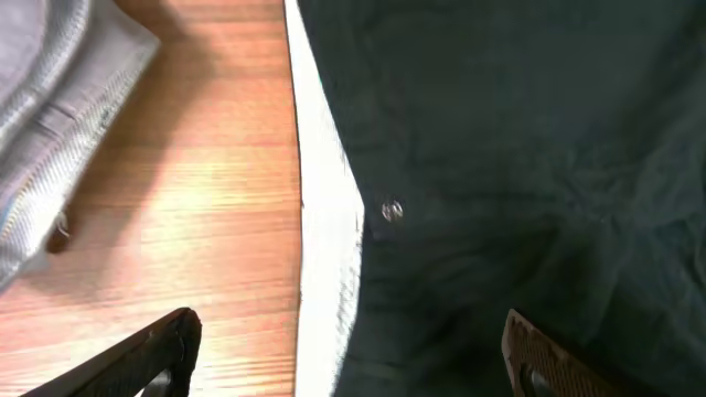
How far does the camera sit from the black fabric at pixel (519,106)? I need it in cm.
around 29.8 centimeters
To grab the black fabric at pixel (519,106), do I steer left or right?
right
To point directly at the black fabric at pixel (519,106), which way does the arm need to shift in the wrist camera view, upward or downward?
up
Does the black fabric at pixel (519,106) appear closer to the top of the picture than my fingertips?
yes
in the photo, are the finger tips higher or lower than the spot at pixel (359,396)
higher
